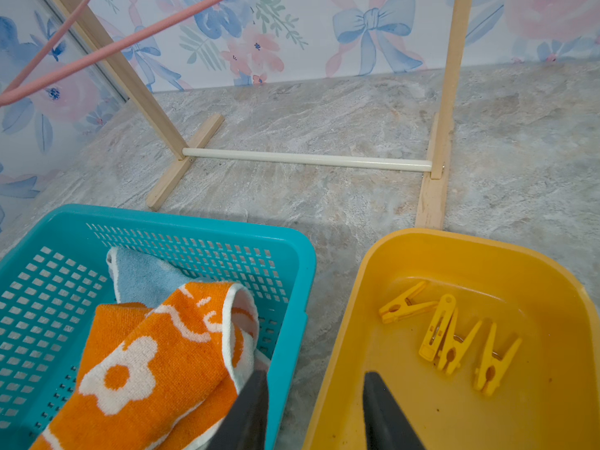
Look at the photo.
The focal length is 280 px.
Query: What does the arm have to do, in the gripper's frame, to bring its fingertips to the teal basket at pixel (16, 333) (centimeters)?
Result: 34.5 cm left / 15.0 cm down / 16.3 cm forward
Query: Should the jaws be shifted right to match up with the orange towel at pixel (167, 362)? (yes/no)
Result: no
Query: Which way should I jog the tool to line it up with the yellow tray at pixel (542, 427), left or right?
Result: right
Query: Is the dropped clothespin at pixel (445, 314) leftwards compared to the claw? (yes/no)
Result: no
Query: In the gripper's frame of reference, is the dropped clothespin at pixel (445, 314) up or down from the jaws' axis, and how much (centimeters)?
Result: 8.7 cm down
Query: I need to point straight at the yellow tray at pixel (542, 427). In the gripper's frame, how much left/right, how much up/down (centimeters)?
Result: 16.4 cm right / 13.0 cm down
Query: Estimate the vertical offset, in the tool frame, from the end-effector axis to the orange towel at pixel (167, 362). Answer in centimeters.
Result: 9.2 cm down
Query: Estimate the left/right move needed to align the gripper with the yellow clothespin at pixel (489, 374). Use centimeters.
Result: 13.8 cm right
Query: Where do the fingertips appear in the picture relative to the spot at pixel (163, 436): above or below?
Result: above
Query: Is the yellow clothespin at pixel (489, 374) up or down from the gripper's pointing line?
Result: down
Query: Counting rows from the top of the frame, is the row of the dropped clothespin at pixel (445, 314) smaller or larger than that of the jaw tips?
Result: smaller
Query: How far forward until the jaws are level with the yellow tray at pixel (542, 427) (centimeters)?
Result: about 6.2 cm
